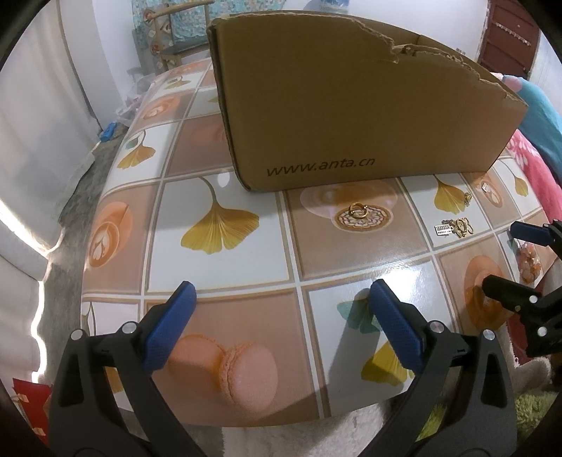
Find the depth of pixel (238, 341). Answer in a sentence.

Seen from the camera, pixel (238, 341) lies at a depth of 10.0 centimetres.

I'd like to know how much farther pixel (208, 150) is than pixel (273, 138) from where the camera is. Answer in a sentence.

The offset in depth of pixel (208, 150) relative to pixel (273, 138) is 6.8 centimetres.

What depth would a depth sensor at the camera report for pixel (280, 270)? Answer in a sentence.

From where the picture was taken, pixel (280, 270) is about 12.2 centimetres away.

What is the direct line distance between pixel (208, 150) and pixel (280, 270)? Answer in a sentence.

A straight line from pixel (208, 150) to pixel (280, 270) would be 12.6 centimetres long.

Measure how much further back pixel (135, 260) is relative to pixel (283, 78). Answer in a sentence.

Along the optical axis, pixel (135, 260) is offset behind pixel (283, 78) by 4.1 centimetres.

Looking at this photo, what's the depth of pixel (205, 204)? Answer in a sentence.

From the viewpoint of this photo, pixel (205, 204) is 14.7 centimetres away.

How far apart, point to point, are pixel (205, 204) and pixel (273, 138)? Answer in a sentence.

Measured in 3D, the distance from pixel (205, 204) to pixel (273, 138) is 7.0 centimetres.

